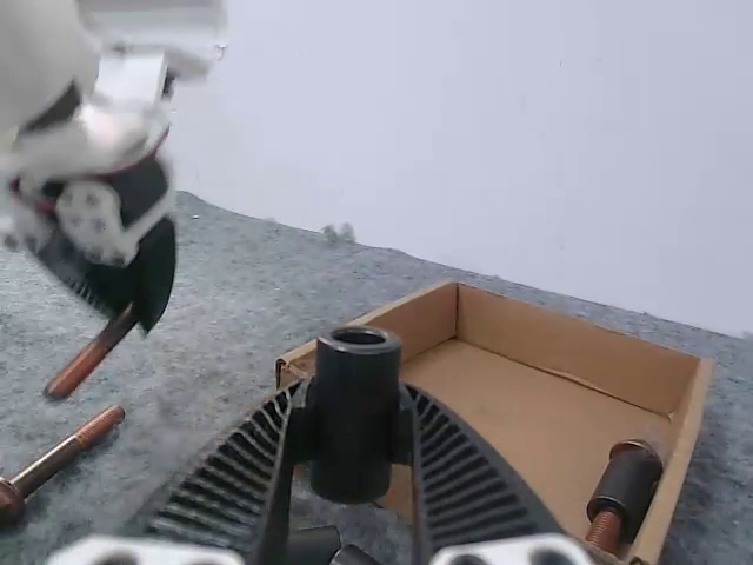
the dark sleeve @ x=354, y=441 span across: 1.9 cm
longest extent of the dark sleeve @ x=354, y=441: 3.8 cm
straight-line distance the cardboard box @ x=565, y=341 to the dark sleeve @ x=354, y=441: 22.5 cm
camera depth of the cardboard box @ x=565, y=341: 30.7 cm
